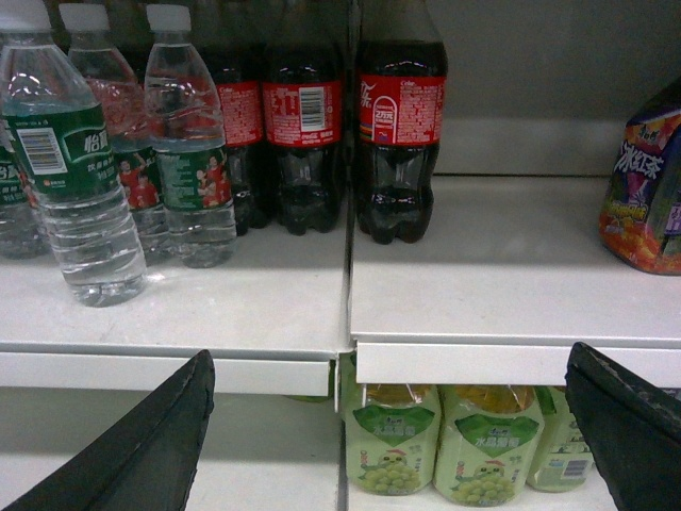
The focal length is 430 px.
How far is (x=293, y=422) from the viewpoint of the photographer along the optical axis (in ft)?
1.88

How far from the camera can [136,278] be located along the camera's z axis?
366 mm

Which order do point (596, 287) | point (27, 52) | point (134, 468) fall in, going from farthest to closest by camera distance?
1. point (596, 287)
2. point (27, 52)
3. point (134, 468)

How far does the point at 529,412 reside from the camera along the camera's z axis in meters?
0.39

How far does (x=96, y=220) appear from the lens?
32.1 centimetres

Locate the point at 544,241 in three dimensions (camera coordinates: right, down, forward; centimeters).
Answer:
(20.8, -2.5, 45.4)

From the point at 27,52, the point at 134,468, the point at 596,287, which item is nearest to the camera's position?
the point at 134,468

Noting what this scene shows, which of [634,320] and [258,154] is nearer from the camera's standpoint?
[634,320]

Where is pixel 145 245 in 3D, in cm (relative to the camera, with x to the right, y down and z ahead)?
(-19.6, -1.9, 40.6)

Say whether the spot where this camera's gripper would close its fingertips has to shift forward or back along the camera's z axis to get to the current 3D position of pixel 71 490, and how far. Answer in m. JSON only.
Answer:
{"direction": "back", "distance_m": 0.039}

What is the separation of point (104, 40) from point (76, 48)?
2.2 centimetres

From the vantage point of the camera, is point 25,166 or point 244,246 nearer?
point 25,166

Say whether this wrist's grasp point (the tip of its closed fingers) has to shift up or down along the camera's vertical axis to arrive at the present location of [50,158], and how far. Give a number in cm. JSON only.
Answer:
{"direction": "up", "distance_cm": 9.6}

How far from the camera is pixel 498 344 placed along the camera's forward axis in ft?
1.04

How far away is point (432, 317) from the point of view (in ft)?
1.09

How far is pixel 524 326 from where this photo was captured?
1.071 feet

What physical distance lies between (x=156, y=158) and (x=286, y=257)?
0.15 m

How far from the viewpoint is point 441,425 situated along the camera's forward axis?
432 millimetres

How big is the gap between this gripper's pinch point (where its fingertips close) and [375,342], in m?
0.22

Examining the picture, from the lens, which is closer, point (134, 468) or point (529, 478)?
point (134, 468)

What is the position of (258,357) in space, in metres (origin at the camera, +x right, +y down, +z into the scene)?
(-0.070, 0.070, 0.322)

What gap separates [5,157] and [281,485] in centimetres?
43.5

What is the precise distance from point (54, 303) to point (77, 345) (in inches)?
2.77

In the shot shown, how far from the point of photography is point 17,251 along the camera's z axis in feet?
1.38

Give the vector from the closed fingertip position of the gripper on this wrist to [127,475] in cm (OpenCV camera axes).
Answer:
(-4.4, 1.0, -3.6)

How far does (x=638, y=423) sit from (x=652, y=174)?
37.1 cm

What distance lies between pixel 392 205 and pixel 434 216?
4.15 inches
